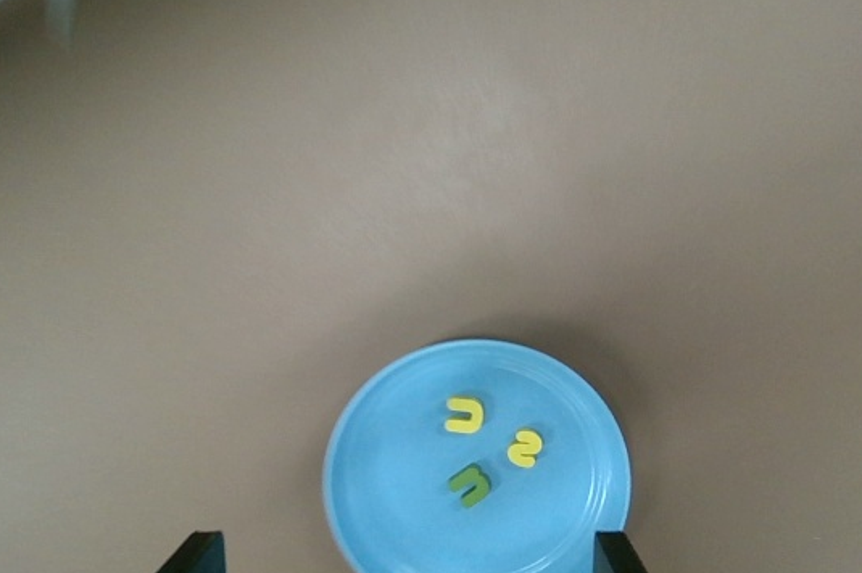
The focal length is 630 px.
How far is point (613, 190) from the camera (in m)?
0.401
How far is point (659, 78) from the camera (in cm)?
39.0
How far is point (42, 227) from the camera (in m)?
0.416
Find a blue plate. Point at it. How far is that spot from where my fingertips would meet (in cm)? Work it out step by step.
Where the fingertips would meet: at (412, 543), depth ≈ 16.4 cm
Blue plate: at (466, 517), depth ≈ 42.5 cm
Forward = object depth - fingertip depth = 42.5 - 16.4 = 26.1 cm
Right of the fingertips ≈ 2.1 cm
Down from the fingertips ≈ 8.1 cm
Distance = sqrt(forward^2 + right^2 + down^2) = sqrt(26.1^2 + 2.1^2 + 8.1^2) = 27.4 cm
